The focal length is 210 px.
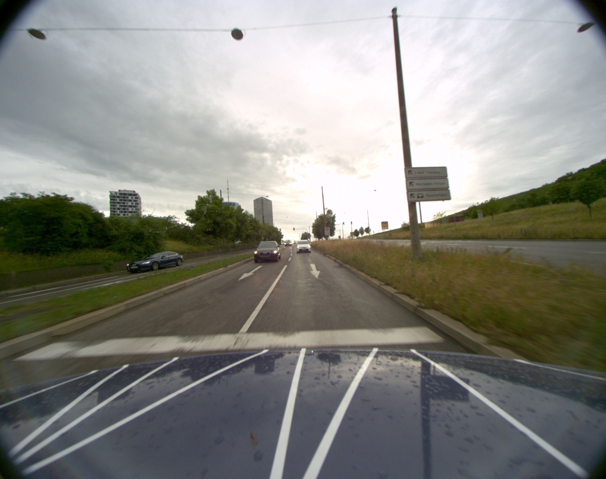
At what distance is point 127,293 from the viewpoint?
688 cm

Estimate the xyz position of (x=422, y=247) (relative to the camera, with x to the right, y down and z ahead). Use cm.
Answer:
(664, 33, 1195)

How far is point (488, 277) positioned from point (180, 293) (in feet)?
30.0

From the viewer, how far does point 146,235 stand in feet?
60.6

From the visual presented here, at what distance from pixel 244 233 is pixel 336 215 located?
70.5ft

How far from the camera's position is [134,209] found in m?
20.4

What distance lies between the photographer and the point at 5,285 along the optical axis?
10340 millimetres

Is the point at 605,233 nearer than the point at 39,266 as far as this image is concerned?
No

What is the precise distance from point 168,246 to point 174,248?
5.37ft

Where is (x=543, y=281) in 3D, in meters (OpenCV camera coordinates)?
(5.18, 0.86, 4.61)

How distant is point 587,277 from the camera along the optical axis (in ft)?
14.3

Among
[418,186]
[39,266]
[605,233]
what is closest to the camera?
[418,186]

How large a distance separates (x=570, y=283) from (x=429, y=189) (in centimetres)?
571

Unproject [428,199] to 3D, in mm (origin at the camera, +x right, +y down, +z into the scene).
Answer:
(5391, -1840, 9195)

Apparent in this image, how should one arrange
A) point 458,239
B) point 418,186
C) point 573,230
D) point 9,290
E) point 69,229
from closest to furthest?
point 418,186 < point 9,290 < point 69,229 < point 573,230 < point 458,239

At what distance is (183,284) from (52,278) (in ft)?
34.7

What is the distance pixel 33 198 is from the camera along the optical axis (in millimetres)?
14177

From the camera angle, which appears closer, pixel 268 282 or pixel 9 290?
pixel 268 282

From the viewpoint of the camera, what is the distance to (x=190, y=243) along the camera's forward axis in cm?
2951

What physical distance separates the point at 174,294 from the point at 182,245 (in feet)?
77.4

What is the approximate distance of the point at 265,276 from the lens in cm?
1011

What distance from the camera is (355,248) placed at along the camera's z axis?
56.3 feet

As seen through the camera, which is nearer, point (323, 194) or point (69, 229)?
point (69, 229)
